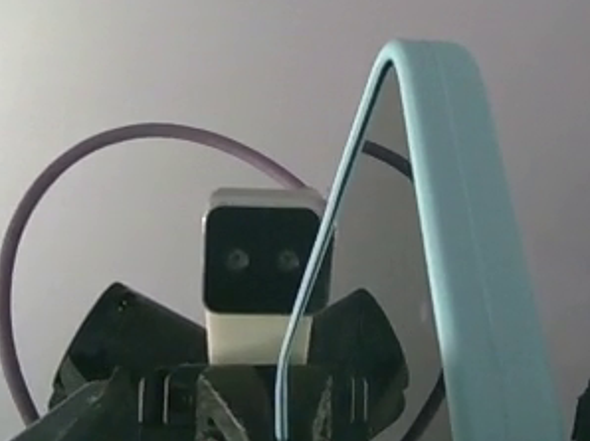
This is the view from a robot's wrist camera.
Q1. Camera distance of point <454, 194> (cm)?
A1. 9.3

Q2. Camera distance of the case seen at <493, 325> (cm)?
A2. 8.5

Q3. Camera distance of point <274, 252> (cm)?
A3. 28.0

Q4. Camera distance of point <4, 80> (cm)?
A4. 72.6

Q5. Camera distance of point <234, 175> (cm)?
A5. 75.3

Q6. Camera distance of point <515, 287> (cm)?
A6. 8.7

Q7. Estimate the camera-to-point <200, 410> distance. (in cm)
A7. 26.7

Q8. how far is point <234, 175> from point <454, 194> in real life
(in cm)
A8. 66.6

